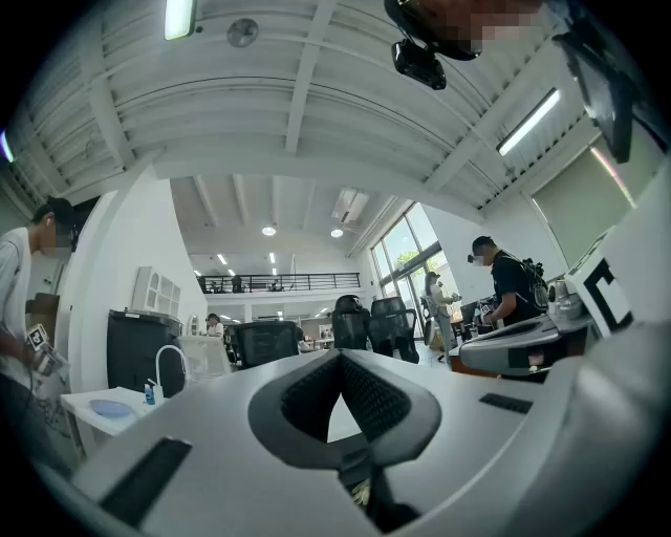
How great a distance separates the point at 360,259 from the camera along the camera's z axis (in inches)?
275.48

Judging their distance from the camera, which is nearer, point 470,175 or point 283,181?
point 470,175

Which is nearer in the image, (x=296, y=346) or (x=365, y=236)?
(x=296, y=346)

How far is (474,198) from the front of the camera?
7.333 ft

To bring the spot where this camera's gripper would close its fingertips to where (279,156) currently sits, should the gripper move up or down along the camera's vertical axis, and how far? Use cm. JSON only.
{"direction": "up", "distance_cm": 112.3}

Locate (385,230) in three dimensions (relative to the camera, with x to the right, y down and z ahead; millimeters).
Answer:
(1769, -1481, 5592)

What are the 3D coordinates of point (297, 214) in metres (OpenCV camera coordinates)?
(-1.607, -2.262, 6.092)

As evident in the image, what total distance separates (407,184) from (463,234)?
7.638 feet

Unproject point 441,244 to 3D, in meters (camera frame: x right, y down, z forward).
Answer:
(2.656, -0.650, 3.574)

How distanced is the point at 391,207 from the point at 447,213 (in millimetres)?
1738

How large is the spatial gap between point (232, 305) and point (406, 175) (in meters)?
6.338

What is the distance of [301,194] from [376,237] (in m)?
3.253

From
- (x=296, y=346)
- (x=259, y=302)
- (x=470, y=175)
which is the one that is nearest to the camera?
(x=296, y=346)

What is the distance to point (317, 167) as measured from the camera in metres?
1.394

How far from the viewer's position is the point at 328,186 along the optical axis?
16.279ft

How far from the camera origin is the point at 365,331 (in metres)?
1.427

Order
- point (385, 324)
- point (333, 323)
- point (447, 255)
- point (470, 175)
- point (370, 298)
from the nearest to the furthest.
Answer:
point (333, 323) → point (385, 324) → point (470, 175) → point (447, 255) → point (370, 298)

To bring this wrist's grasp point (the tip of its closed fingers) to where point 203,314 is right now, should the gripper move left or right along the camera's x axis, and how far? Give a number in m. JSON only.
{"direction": "left", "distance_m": 3.653}

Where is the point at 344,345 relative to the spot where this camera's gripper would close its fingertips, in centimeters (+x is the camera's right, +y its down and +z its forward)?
(5.3, 57.5, 114.0)

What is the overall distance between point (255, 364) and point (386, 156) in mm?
2428

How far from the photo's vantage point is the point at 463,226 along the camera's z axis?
2.984 meters

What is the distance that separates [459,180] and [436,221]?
1.902 meters

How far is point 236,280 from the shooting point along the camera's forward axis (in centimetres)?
559.7

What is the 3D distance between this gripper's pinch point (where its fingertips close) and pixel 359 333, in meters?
1.381

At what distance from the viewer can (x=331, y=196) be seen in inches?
211.34

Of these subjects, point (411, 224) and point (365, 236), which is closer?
point (411, 224)

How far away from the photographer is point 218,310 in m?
4.967
